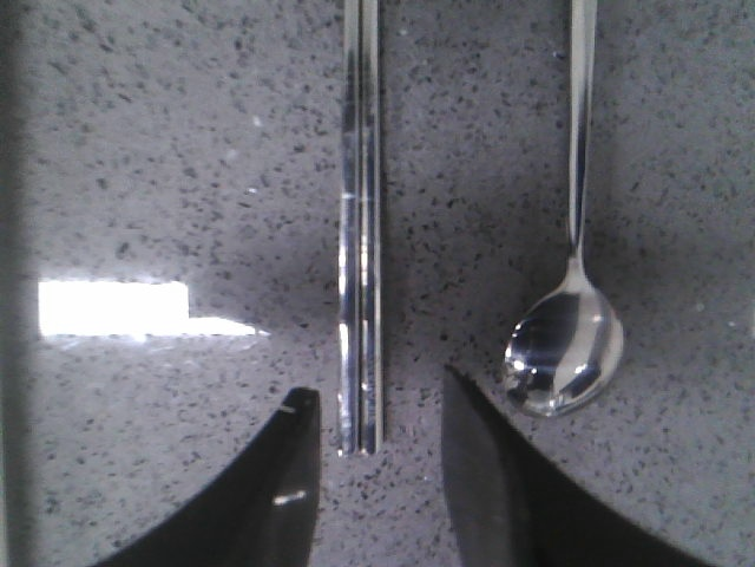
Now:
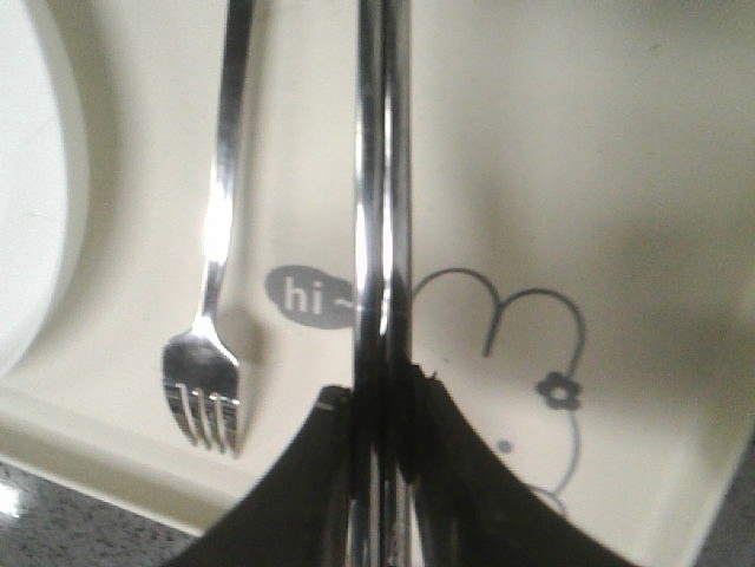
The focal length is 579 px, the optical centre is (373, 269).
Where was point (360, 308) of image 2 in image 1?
moved
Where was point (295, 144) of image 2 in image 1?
out of view
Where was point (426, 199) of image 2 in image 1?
out of view
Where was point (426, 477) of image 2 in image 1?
on the gripper
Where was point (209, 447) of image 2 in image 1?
out of view
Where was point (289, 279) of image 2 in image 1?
out of view
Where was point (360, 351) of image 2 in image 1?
moved
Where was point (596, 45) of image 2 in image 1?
out of view
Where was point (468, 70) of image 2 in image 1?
out of view
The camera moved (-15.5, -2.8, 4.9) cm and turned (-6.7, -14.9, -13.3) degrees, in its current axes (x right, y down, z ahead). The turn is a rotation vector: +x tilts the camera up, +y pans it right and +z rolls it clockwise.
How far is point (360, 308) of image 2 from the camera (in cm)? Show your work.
In image 1: it moved, so can't triangulate
Estimated depth ≈ 11.5 cm
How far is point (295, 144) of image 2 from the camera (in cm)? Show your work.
In image 1: out of view, so can't triangulate
Estimated depth ≈ 15.8 cm
